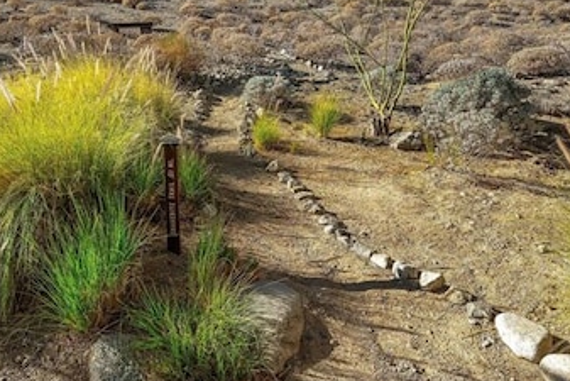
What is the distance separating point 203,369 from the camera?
2.85 m

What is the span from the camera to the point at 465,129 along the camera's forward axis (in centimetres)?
644

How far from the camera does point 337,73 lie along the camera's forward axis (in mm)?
11304

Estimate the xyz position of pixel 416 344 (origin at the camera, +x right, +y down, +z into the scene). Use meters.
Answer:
(0.61, 0.71, 3.37)

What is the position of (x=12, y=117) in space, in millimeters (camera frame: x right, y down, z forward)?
(-1599, -422, 3791)

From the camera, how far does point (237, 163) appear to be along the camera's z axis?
247 inches

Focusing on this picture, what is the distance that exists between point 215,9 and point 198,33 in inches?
136

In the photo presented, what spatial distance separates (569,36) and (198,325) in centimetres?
1407

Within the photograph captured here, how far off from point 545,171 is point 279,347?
397 centimetres

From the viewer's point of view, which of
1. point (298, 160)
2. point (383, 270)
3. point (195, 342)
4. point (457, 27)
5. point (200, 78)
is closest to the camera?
point (195, 342)

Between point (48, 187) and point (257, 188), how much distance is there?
240 cm

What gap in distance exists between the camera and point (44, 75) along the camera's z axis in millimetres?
5183

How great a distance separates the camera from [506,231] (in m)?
4.84

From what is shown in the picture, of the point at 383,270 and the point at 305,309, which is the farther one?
the point at 383,270

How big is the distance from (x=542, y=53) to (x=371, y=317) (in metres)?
8.88

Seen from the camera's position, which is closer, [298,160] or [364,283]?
[364,283]

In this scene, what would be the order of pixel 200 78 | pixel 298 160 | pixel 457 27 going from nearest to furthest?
pixel 298 160
pixel 200 78
pixel 457 27

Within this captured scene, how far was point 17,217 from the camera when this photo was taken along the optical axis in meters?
3.22

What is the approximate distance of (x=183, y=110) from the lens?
25.7 ft

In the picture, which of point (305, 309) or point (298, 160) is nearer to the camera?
point (305, 309)

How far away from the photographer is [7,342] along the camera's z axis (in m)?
3.05

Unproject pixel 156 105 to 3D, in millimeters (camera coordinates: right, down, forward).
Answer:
(-1228, -807, 6319)

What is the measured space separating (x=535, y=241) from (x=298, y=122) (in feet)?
12.6
